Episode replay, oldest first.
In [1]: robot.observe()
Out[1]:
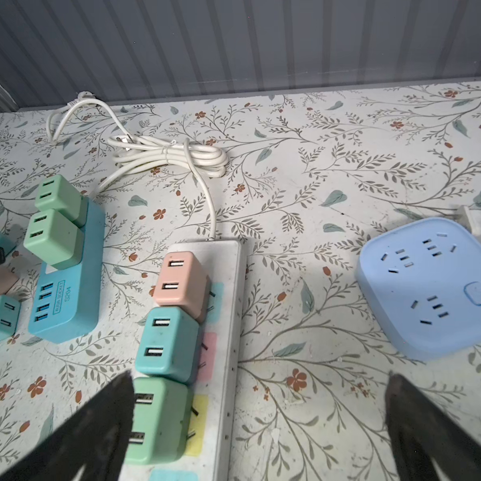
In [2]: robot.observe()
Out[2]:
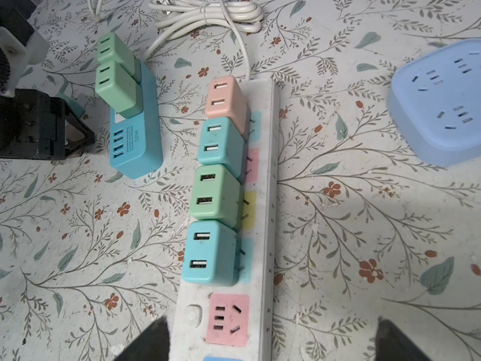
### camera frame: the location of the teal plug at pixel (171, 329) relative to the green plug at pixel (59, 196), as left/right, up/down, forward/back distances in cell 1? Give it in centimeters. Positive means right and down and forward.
[15, 10, -10]

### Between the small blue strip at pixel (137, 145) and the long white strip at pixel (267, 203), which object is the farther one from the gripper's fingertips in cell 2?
small blue strip

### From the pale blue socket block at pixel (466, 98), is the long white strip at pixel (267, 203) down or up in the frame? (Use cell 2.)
down

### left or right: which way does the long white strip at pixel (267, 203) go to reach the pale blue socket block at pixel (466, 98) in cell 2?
right

